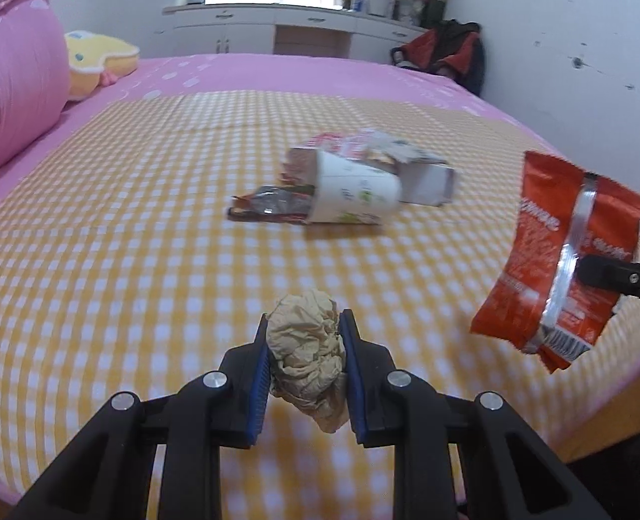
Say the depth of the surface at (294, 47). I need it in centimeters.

203.5 cm.

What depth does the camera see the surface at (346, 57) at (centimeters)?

209.2 cm.

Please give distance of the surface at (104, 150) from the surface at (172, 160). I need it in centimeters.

14.6 cm.

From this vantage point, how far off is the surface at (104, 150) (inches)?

14.5 in.

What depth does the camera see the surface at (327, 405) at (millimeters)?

102 mm.

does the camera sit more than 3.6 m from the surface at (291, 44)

No.

